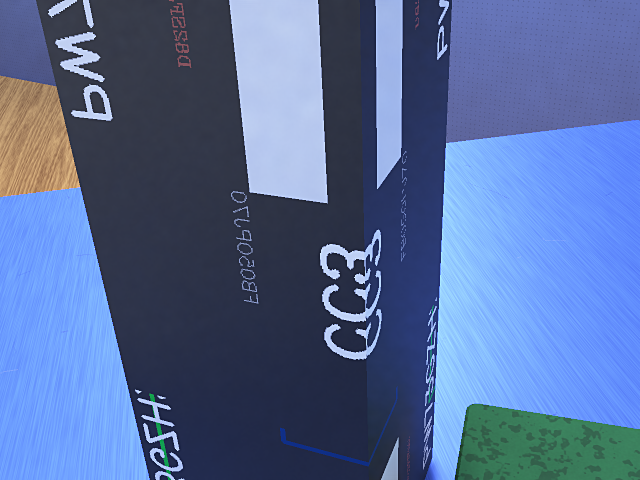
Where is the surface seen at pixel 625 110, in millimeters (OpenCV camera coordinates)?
(883, -374, 2108)

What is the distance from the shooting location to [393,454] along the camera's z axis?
0.199m

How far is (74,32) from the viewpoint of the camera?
0.144 meters

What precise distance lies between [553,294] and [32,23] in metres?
3.423

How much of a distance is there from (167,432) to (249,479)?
2.6 centimetres

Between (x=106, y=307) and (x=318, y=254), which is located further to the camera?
(x=106, y=307)

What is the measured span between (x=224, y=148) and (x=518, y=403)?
0.191 meters

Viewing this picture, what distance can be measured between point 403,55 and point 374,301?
2.03 inches

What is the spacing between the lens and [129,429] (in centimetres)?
28.4

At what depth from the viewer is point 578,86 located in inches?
84.55

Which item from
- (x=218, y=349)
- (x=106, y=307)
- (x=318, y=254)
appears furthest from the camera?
(x=106, y=307)

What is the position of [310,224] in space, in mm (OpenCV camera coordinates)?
(-2, -3, 145)

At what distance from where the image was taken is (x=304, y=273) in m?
0.152

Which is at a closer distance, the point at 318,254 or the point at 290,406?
the point at 318,254

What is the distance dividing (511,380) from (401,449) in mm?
105

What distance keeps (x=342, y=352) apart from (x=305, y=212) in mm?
34

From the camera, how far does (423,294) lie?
0.204 meters

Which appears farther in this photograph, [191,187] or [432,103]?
[432,103]

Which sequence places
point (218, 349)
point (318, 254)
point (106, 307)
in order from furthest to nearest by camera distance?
point (106, 307) → point (218, 349) → point (318, 254)

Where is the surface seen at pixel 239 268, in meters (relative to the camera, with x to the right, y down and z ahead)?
(-0.017, 0.006, 0.158)

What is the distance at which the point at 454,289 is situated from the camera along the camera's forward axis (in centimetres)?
35.6

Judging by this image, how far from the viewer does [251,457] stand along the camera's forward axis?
18.9cm

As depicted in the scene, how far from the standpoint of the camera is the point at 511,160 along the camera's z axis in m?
0.481
